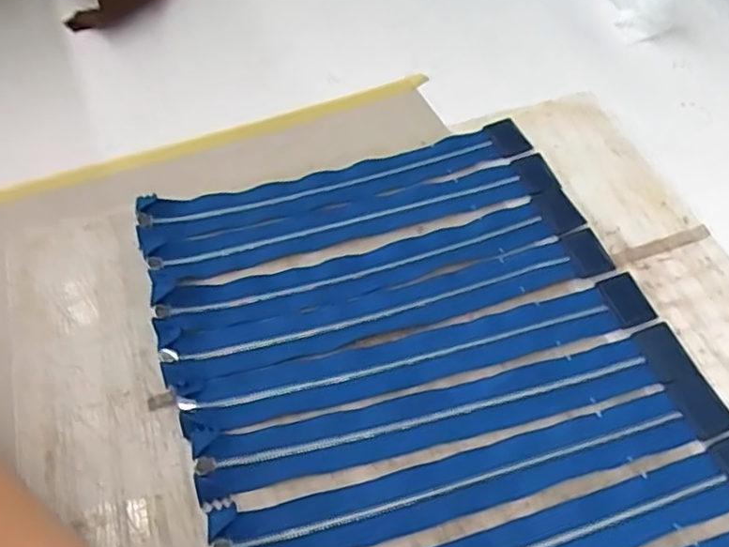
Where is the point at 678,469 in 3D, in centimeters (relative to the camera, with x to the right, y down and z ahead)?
(17.1, 10.7, 36.2)

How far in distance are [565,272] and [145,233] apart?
0.921 ft

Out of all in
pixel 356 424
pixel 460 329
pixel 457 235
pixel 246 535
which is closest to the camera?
pixel 246 535

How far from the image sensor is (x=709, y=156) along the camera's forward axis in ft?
1.682

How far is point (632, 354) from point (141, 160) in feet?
1.205

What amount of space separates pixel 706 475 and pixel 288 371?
238mm

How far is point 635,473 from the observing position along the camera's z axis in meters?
0.360

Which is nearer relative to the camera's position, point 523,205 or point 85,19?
point 523,205

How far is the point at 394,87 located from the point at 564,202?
175mm

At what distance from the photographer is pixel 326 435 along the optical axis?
0.368 m

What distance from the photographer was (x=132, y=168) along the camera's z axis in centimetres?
47.9

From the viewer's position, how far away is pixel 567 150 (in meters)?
0.502

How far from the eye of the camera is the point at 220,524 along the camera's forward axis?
1.073ft

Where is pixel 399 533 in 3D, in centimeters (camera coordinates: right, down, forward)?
(1.8, 13.3, 33.9)

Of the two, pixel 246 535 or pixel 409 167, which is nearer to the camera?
pixel 246 535

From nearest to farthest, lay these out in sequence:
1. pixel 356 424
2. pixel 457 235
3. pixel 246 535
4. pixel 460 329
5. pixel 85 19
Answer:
pixel 246 535
pixel 356 424
pixel 460 329
pixel 457 235
pixel 85 19

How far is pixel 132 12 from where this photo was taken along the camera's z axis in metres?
0.615

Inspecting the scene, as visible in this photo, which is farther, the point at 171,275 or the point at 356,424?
the point at 171,275

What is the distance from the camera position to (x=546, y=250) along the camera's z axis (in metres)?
0.445

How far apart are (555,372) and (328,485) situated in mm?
150

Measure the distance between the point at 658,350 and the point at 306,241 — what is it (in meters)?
0.235

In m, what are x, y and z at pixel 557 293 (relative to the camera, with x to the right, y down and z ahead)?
(0.125, 0.013, 0.427)

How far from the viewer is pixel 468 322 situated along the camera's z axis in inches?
16.27
